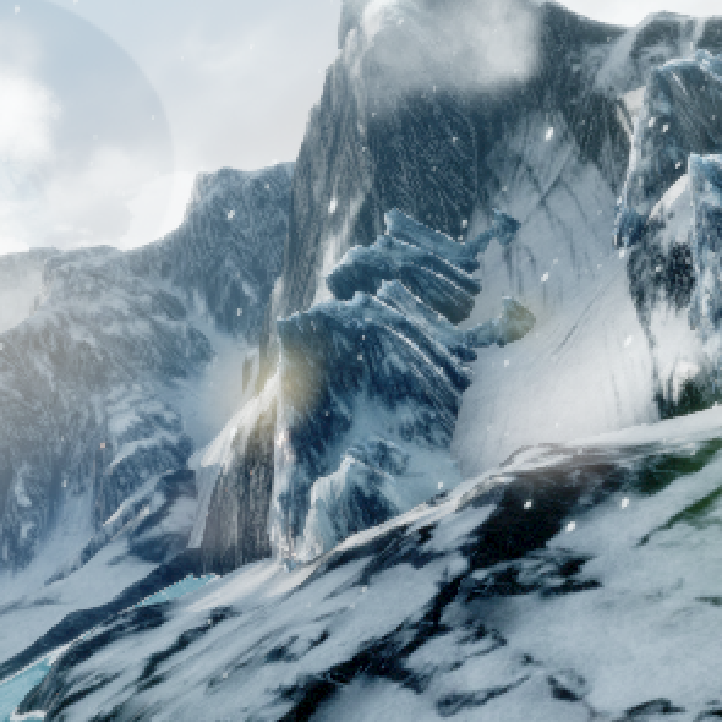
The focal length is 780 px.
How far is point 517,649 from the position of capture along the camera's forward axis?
8.88m

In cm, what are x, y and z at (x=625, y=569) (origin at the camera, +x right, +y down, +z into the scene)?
(339, 267, 975)

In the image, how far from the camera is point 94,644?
2272 centimetres

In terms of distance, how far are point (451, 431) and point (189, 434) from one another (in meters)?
40.3

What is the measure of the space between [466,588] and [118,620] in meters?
17.1

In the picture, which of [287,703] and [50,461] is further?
[50,461]

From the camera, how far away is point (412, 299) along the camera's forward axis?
32.5 meters

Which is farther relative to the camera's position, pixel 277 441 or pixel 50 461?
pixel 50 461

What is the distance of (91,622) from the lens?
3257cm

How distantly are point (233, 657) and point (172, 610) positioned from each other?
11886 mm

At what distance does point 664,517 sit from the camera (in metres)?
10.7

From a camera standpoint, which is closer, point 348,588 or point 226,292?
point 348,588

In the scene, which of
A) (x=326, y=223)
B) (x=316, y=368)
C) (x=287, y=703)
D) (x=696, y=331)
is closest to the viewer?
(x=287, y=703)

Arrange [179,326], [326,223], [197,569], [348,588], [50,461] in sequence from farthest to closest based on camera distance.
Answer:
[179,326], [50,461], [326,223], [197,569], [348,588]

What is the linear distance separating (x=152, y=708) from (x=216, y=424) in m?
48.8

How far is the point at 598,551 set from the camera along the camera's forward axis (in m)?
10.6

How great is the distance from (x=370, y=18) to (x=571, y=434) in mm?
39133

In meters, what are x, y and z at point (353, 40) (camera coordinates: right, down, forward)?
(-0.38, -20.37, 51.46)

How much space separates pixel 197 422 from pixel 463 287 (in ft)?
111

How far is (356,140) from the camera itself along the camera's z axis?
1767 inches

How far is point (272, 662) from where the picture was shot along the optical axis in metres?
11.6

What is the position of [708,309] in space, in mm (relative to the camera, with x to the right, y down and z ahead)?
(8798, -1266, 19554)

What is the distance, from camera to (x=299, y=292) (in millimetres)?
44285
